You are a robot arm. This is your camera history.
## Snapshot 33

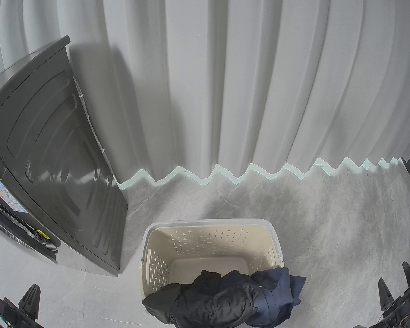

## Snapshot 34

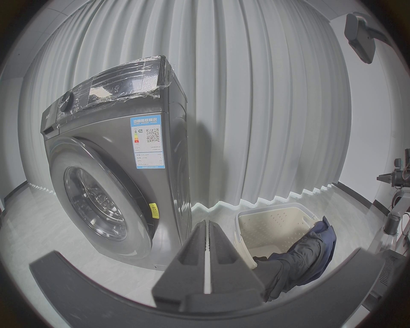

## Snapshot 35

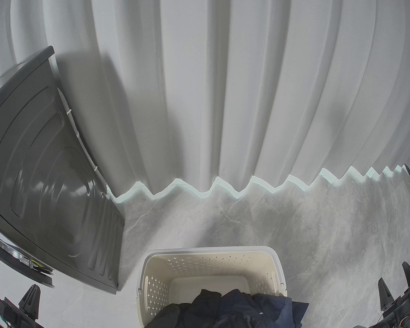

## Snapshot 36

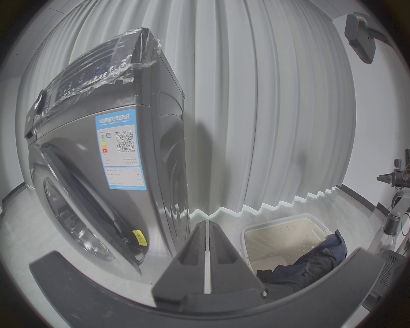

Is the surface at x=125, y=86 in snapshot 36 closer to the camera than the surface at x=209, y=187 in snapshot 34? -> yes
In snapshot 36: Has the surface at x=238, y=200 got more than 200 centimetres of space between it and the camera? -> no
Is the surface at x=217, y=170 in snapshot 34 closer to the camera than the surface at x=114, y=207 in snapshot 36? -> no
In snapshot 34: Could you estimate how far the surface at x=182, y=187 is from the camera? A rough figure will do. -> 38 centimetres
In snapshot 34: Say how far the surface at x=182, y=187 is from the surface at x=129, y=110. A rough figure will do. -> 28 centimetres
